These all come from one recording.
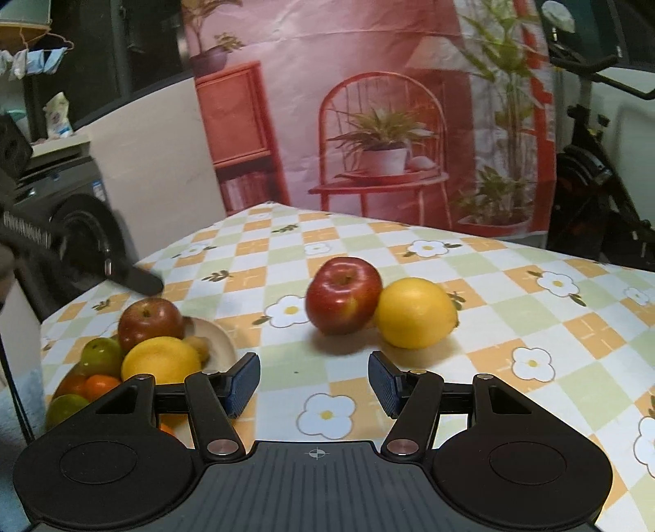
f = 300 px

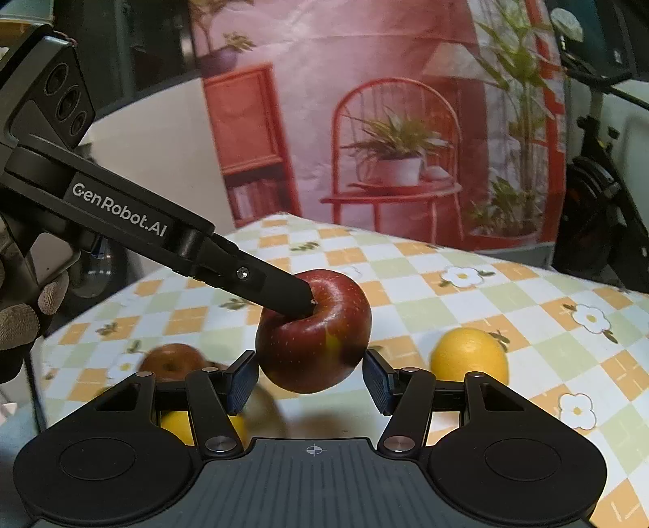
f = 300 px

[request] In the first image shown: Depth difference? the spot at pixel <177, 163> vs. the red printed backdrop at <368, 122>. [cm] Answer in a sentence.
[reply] Along the optical axis, the spot at pixel <177, 163> is offset behind the red printed backdrop at <368, 122> by 29.6 cm.
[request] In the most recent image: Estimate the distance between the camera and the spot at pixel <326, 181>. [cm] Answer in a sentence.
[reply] The estimated depth of the spot at pixel <326, 181> from the camera is 83.9 cm.
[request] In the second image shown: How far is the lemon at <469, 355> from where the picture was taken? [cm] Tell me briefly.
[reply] The depth at the lemon at <469, 355> is 17.7 cm.
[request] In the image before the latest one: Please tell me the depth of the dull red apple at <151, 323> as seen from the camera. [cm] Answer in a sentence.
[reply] The depth of the dull red apple at <151, 323> is 22.8 cm.
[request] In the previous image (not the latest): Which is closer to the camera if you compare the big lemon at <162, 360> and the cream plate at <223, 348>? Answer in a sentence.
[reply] Comparing the big lemon at <162, 360> and the cream plate at <223, 348>, the smaller distance from the camera belongs to the big lemon.
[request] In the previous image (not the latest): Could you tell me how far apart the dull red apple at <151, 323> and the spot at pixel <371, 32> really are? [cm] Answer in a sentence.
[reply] From the dull red apple at <151, 323> to the spot at pixel <371, 32> it is 91.9 cm.
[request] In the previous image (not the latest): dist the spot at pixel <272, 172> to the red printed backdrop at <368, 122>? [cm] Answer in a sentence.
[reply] The red printed backdrop at <368, 122> lies at a distance from the spot at pixel <272, 172> of about 32.5 cm.
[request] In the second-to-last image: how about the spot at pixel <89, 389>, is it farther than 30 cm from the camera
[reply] no
